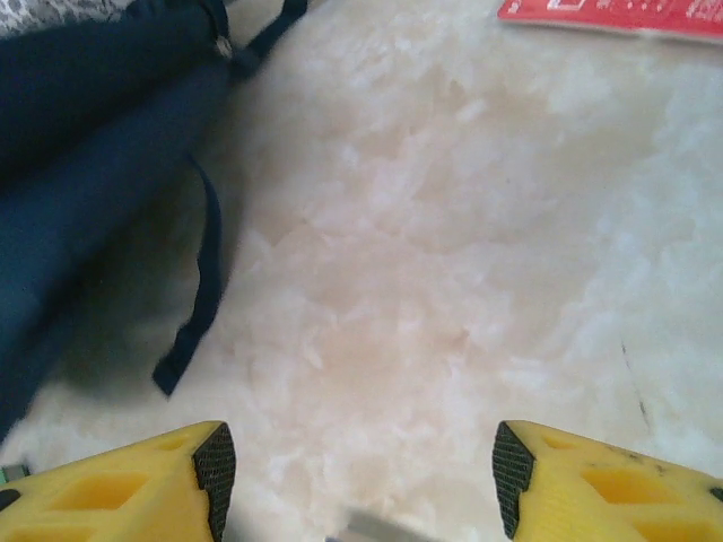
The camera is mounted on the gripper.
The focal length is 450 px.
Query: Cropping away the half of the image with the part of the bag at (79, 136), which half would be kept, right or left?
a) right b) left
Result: a)
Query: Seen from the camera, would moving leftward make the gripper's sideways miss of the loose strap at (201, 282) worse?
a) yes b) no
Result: b)
